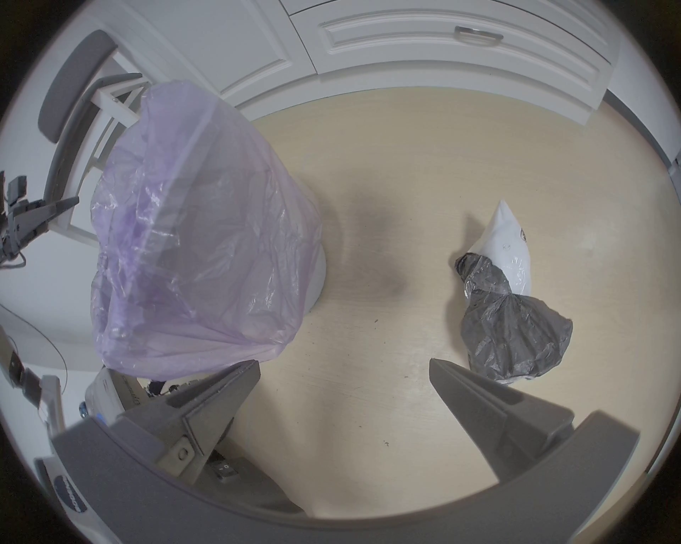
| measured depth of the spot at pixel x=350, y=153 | 332 millimeters. |
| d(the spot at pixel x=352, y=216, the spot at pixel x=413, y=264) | 127 millimeters. |
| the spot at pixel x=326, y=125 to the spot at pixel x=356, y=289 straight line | 406 millimeters. |
